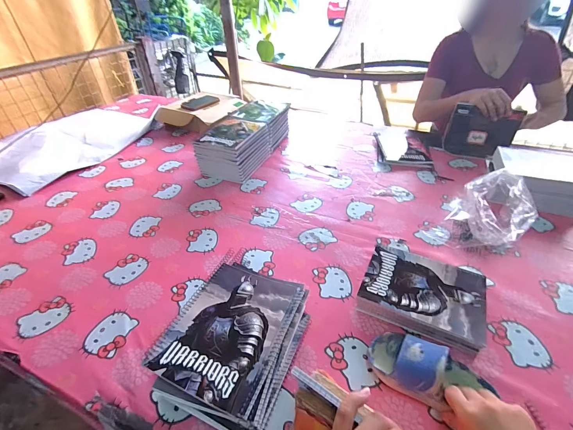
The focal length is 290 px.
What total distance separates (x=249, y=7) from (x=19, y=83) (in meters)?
1.738

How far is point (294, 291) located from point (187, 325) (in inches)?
6.77

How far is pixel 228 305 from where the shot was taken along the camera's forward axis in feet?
1.515

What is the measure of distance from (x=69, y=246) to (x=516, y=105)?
6.589 ft

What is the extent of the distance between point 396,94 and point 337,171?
3.382 ft

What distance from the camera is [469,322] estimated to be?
45.6 cm

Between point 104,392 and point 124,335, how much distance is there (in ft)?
0.301

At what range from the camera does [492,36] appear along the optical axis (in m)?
1.035

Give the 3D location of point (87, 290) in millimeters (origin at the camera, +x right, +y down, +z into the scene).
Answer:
(-396, 151, 577)

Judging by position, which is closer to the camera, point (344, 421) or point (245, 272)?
point (344, 421)

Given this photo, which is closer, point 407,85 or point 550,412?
point 550,412

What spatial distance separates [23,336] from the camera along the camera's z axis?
0.502 meters

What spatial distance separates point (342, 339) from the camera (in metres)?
0.489

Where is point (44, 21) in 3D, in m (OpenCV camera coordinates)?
(-1.233, -0.986, 1.474)

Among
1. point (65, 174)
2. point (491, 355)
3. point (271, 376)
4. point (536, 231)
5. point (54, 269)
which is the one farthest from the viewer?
point (65, 174)

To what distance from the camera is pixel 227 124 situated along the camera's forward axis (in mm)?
945

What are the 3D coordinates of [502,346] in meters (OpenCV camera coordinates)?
(0.353, 0.215, 0.475)

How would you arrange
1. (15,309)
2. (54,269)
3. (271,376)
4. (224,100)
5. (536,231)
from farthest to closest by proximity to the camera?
(224,100)
(536,231)
(54,269)
(15,309)
(271,376)

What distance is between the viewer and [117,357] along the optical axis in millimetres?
474

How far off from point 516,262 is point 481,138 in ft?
1.846

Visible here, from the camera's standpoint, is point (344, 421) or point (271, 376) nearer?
point (344, 421)

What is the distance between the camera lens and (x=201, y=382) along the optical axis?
1.234ft

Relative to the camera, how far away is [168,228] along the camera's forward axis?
2.404 feet
